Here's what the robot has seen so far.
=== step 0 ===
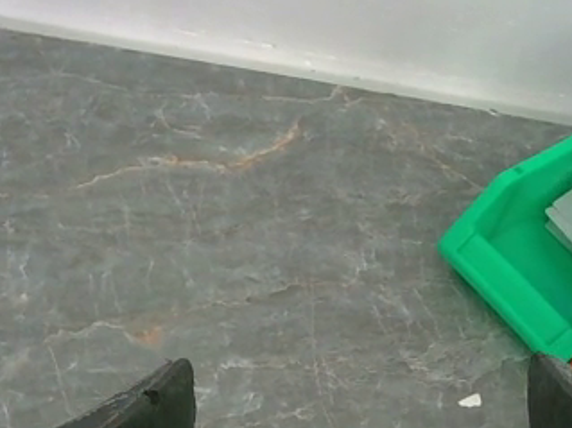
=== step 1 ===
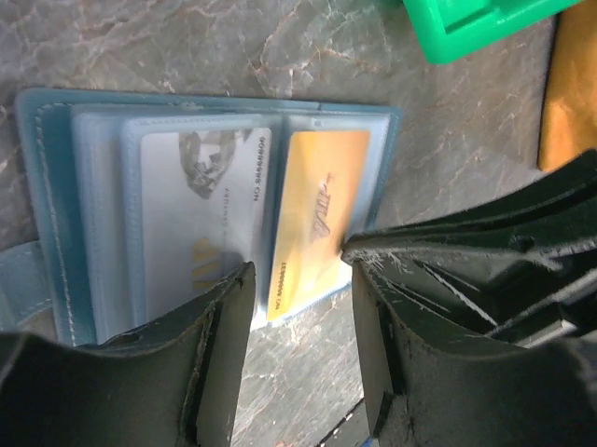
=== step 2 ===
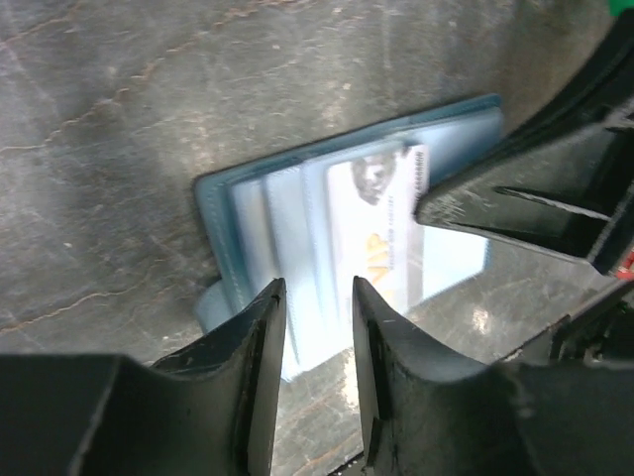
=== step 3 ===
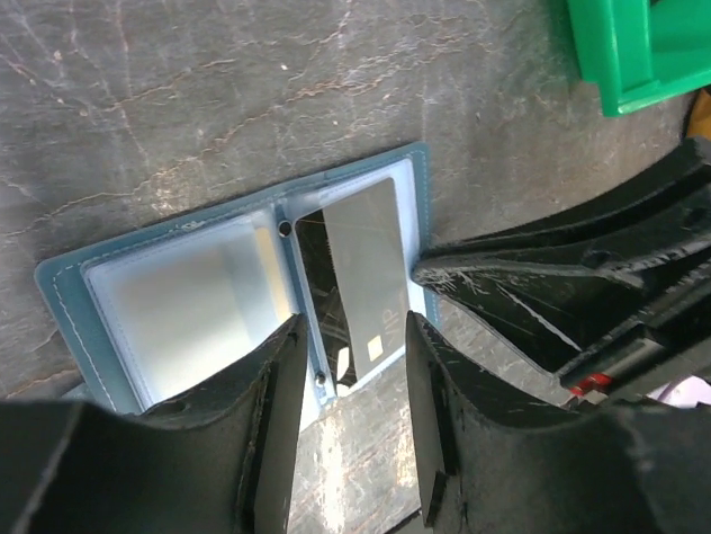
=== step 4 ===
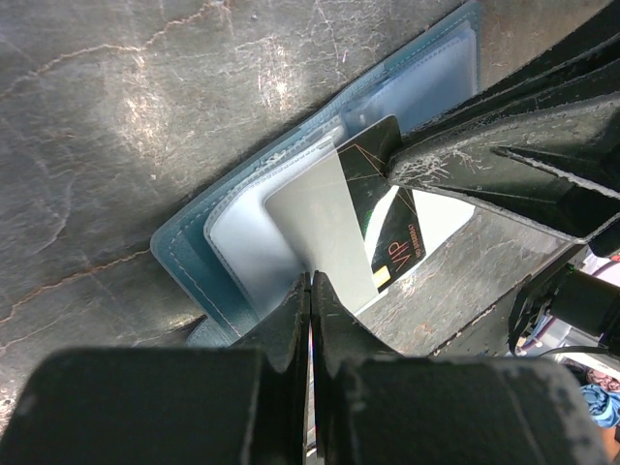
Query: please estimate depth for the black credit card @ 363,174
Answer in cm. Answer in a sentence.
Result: It's roughly 14.0 cm from the lens.
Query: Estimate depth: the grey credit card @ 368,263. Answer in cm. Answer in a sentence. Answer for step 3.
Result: The camera is 19.5 cm from the grey credit card @ 368,263.
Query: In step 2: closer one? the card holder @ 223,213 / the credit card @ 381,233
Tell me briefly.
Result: the card holder
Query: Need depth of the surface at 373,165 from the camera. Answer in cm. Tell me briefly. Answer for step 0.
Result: About 56.7 cm.
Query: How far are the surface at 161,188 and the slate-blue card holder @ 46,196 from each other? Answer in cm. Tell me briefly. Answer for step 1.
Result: Just about 3.0 cm.
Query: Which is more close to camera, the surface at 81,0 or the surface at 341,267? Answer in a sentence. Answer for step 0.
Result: The surface at 341,267 is closest.
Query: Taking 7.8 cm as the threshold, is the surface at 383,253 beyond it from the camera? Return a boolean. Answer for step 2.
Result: true
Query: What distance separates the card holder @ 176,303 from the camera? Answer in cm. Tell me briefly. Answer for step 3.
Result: Depth: 15.3 cm.
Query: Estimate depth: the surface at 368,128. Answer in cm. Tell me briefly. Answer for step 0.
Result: About 59.3 cm from the camera.
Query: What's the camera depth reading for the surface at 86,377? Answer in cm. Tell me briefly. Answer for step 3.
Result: Depth: 14.0 cm.
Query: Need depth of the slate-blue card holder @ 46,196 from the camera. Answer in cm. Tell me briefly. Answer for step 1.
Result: Approximately 10.1 cm.
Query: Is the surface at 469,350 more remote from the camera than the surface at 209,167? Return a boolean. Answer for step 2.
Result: true
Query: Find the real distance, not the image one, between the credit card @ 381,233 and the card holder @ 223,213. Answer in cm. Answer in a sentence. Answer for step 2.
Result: I'd say 7.5 cm.
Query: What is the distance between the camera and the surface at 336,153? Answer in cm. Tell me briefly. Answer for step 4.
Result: Estimated at 13.0 cm.
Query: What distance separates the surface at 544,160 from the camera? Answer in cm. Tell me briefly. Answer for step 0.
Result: Close to 48.0 cm.
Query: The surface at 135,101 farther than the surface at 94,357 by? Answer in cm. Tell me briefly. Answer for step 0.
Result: Roughly 14.3 cm.
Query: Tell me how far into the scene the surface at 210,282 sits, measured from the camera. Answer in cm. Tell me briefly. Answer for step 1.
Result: Looks like 13.9 cm.
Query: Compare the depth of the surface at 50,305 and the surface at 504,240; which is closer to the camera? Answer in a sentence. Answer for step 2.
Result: That would be the surface at 50,305.
